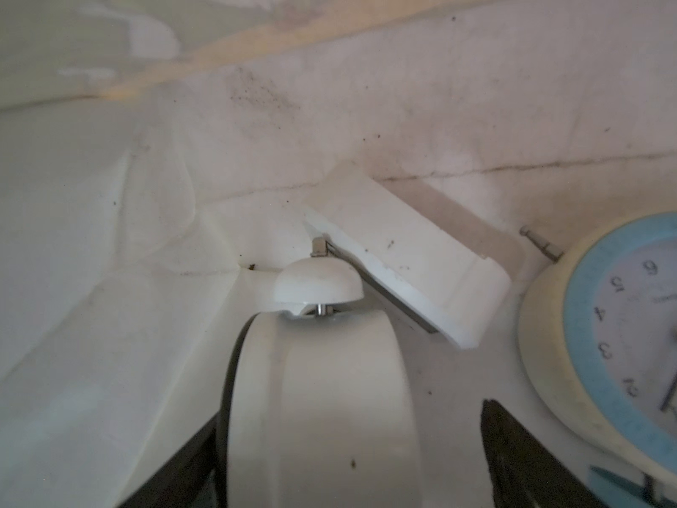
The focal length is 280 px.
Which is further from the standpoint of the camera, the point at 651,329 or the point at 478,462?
the point at 478,462

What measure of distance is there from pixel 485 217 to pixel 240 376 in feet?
0.41

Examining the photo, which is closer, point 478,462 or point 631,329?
point 631,329

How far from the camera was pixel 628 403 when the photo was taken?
77 mm

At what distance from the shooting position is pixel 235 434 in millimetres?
66

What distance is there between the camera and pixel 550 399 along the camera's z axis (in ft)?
0.34

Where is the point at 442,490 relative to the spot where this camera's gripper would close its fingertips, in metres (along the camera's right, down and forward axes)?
(0.037, 0.043, 0.023)

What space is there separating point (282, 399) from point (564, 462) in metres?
0.13

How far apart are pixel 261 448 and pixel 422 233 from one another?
0.08 meters

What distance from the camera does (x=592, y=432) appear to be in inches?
3.29

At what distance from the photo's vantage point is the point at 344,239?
11.0 centimetres

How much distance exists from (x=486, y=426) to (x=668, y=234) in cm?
8.4

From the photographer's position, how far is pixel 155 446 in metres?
0.14

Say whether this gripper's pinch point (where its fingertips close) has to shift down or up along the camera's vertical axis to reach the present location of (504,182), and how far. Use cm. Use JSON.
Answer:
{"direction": "up", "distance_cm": 8.3}

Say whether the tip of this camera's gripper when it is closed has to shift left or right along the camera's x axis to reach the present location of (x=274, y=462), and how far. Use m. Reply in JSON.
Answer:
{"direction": "left", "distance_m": 0.021}

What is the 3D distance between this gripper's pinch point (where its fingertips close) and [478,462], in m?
0.07

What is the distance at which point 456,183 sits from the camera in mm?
138

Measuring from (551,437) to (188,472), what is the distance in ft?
0.45

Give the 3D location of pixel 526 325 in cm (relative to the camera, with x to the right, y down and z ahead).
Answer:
(8.1, 2.9, 11.6)

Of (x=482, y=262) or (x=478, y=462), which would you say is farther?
(x=478, y=462)

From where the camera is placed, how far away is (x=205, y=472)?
0.08m

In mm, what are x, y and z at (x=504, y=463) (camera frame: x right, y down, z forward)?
(47, 55, 77)

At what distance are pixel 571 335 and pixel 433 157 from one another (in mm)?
90

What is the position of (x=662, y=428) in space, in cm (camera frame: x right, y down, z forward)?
(9.4, 4.7, 7.5)

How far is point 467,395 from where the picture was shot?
132 mm
